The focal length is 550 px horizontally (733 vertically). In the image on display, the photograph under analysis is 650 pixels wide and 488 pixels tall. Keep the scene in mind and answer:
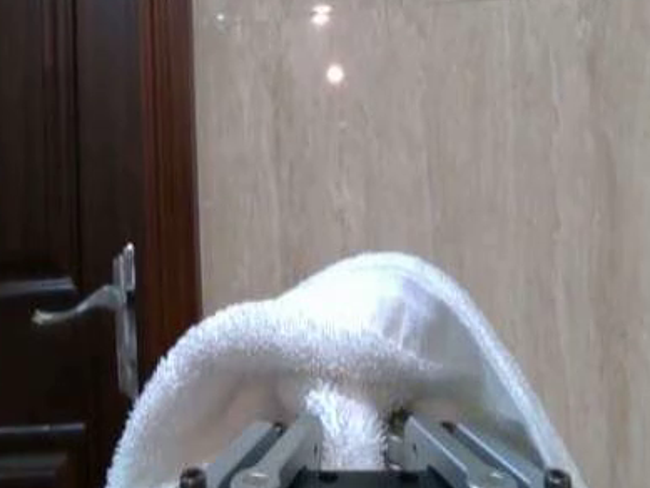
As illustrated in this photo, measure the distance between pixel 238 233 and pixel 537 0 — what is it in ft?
1.180

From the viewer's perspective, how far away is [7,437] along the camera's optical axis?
0.693 meters

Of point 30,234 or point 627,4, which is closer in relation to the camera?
point 627,4

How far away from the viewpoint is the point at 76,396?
0.686m

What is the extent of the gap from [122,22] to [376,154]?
367mm

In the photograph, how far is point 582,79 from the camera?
1.797 ft

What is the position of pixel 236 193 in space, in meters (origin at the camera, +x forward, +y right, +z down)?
(0.576, -0.094, -0.041)

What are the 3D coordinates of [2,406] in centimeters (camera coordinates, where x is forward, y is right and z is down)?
(68.9, -41.1, 15.5)

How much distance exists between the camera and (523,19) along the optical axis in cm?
55.3

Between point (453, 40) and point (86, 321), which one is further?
point (86, 321)

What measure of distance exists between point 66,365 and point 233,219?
0.936 feet

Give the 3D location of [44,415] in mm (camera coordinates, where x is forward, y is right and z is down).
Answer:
(690, -357, 163)

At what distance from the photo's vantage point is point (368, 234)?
565 millimetres

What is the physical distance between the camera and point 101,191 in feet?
2.255

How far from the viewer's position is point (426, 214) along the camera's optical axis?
55.9 centimetres

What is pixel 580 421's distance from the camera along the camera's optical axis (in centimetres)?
54.7

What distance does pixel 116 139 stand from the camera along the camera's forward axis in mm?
687

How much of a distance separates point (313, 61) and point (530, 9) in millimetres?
228

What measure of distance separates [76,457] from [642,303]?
26.42 inches

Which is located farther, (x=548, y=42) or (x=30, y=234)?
(x=30, y=234)

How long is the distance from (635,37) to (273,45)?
14.69 inches
